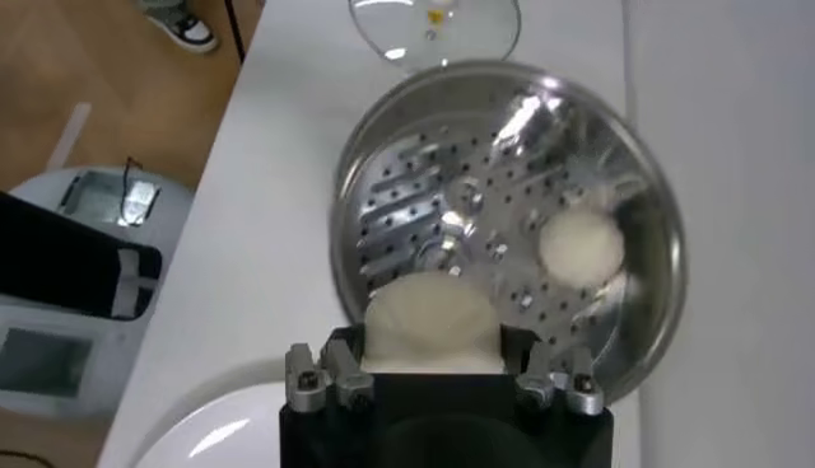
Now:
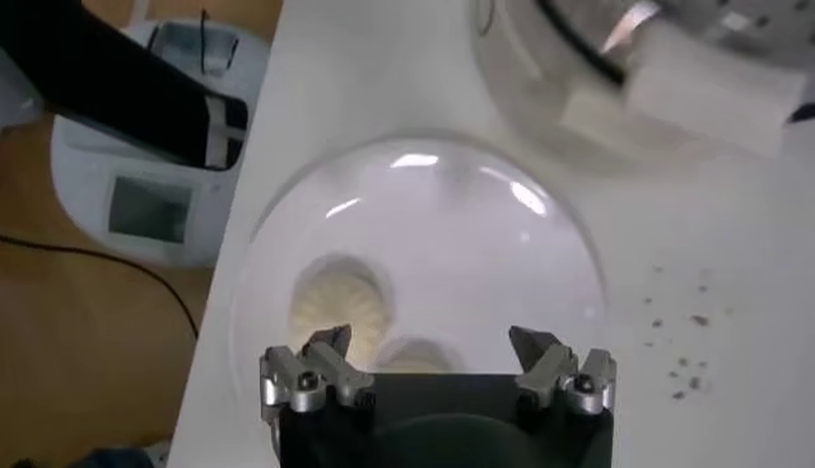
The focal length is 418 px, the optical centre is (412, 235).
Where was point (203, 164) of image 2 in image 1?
[108, 314]
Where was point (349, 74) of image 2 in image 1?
[230, 308]
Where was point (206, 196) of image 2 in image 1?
[109, 346]
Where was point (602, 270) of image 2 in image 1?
out of view
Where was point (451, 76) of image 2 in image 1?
[318, 309]
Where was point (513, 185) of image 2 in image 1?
hidden
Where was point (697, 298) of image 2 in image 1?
out of view
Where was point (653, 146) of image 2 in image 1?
hidden
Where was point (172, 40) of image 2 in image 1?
[93, 185]
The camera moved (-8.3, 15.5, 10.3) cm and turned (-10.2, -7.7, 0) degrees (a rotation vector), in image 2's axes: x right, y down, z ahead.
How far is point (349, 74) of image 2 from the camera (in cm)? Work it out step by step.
Same point in image 1: (230, 308)
Lens distortion: small
Without the rotation = (230, 308) rotated by (10.2, 7.7, 0) degrees = (296, 231)
Shift in y = 231 - 74 = 157 px
Pixels from centre = 231 - 235 = -4 px
Depth = (focal length * move down - pixels from centre * move ahead) / shift = (418 * 15.5 - (-4) * 10.3) / 157 = (6479 - (-41.2)) / 157 = 6520.2 / 157 = 41.5 cm
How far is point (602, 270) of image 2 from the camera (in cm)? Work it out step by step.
Same point in image 1: out of view, so can't triangulate
Estimated depth: about 38.9 cm
